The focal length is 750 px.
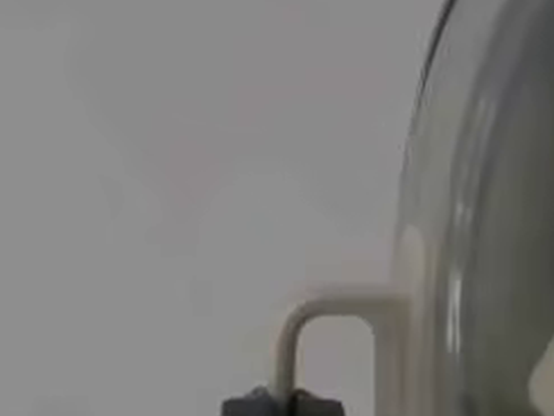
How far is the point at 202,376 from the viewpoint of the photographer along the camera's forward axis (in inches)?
22.76

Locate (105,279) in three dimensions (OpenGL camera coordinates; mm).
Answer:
(-136, -56, -581)

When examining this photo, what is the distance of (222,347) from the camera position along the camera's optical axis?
582mm

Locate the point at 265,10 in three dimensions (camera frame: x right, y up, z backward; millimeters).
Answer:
(-10, 161, -612)

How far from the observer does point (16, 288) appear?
576 millimetres

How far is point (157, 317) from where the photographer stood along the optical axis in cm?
58.1

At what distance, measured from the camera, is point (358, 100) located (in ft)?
2.006

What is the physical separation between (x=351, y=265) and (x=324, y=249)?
25 millimetres

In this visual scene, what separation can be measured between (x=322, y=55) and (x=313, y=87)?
27 millimetres

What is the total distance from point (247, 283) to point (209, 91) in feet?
0.516

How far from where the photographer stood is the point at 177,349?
579 millimetres

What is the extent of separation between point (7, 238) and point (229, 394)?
21.4cm

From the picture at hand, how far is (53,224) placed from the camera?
1.910 feet

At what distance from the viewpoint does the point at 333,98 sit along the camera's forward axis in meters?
0.610

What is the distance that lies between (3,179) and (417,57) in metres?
0.349

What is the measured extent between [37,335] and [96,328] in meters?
0.047

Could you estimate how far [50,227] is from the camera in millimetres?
582

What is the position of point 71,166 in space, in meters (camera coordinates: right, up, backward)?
(-0.165, 0.033, -0.588)
